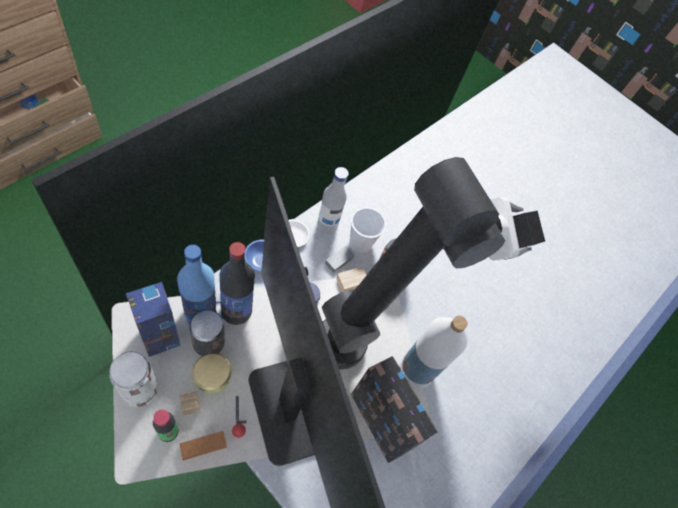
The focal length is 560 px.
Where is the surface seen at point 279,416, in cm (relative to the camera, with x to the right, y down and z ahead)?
(-13.3, 36.0, 123.2)

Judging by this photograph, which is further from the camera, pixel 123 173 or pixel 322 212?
pixel 322 212

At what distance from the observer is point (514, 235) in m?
1.05

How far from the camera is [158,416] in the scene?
3.517 ft

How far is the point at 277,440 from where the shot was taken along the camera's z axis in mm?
1206

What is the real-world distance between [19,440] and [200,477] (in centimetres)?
62.4

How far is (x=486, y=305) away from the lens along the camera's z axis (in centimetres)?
147.0

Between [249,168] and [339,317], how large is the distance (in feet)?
2.37

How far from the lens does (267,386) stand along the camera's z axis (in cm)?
126.0

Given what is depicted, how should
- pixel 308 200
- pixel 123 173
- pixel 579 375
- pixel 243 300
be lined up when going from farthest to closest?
pixel 308 200 > pixel 579 375 > pixel 123 173 > pixel 243 300

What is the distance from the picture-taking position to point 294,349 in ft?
3.57

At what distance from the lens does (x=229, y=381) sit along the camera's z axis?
1248mm

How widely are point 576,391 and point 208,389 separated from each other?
89.8 cm

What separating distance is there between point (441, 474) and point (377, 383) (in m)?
0.30

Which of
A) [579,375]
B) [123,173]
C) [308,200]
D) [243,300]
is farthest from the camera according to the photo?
[308,200]

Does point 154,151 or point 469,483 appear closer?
point 469,483

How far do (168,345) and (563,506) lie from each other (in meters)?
1.65

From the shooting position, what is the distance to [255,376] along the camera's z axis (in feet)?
4.16

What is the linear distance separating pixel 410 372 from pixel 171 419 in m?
0.53

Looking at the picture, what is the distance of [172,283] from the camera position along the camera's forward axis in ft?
6.26

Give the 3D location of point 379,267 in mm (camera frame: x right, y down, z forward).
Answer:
(75, 25, 1040)

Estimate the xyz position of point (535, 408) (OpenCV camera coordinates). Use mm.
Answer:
(477, 376, 1350)
